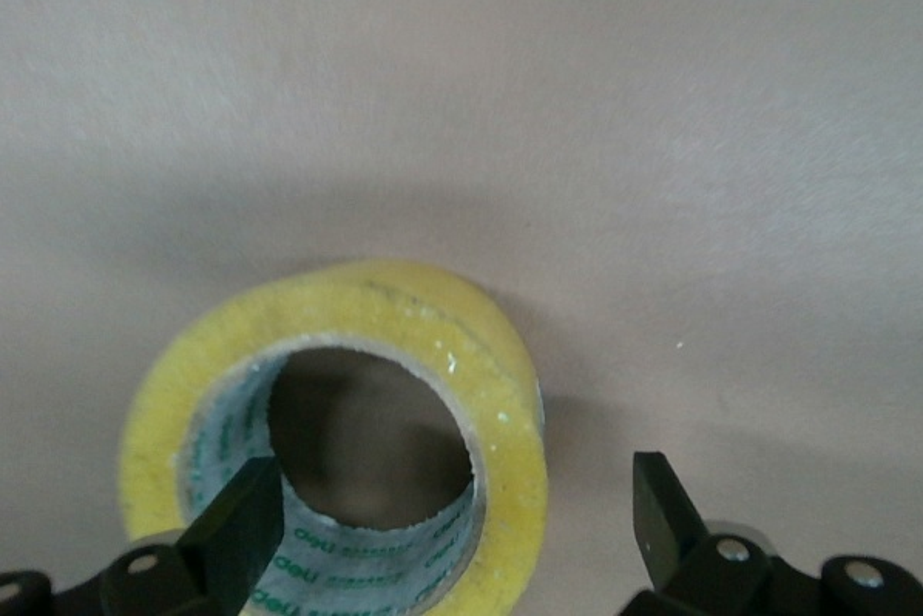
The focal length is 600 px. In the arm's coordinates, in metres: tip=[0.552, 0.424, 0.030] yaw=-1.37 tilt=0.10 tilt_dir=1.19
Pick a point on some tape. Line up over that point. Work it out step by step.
Tape: pixel (465, 561)
Going straight down, the gripper lands at: (469, 432)
Gap right in the image ≈ 0.004 m
Gap up in the image ≈ -0.015 m
Image right, in the arm's axes = (cos(yaw), sin(yaw)) = (cos(-1.37), sin(-1.37)) = (0.199, -0.980)
Image up, in the arm's axes = (-sin(yaw), cos(yaw)) = (0.980, 0.199)
Move = gap right × image right + gap up × image up = 0.004 × (0.199, -0.980) + (-0.015) × (0.980, 0.199) = (-0.014, -0.007) m
Goal = tip + move = (0.552, 0.424) + (-0.014, -0.007) = (0.538, 0.417) m
Length of the move = √((-0.014)² + (-0.007)²) = 0.016 m
Lined up already (within 0.02 m)? 0.016 < 0.02, so yes
